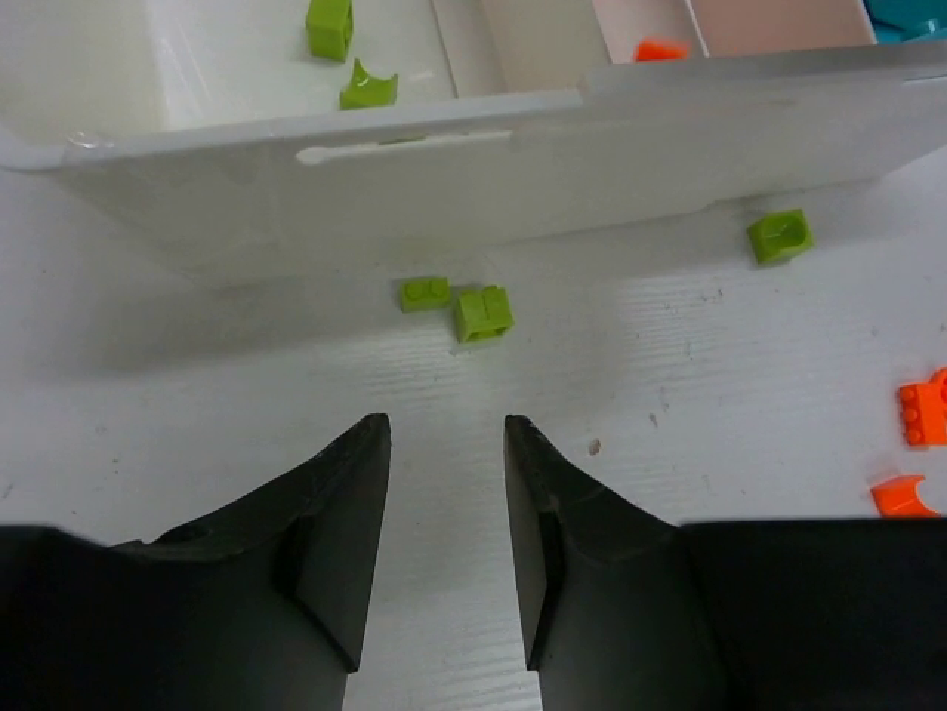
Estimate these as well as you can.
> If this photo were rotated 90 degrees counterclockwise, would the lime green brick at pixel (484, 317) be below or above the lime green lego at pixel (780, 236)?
Below
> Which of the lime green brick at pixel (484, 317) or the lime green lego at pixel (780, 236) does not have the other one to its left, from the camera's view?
The lime green brick
